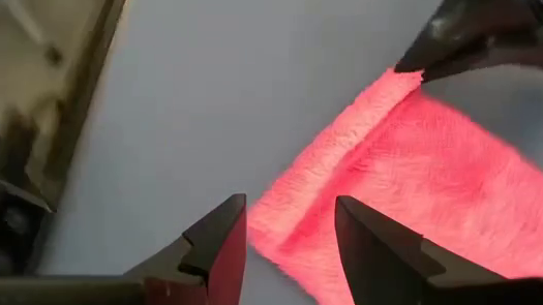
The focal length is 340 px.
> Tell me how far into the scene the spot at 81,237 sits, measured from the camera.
About 18.3 centimetres
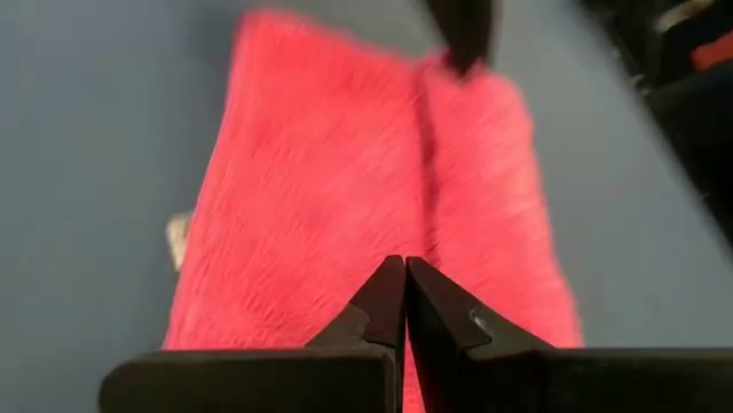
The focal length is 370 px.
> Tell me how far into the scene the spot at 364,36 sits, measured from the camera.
About 24.4 centimetres
